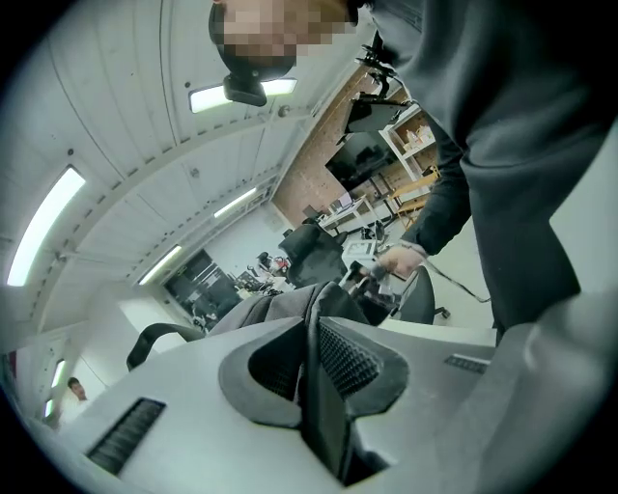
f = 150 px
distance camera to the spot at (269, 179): 14.0 feet
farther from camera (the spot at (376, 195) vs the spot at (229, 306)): The spot at (376, 195)
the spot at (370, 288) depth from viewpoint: 0.8 feet
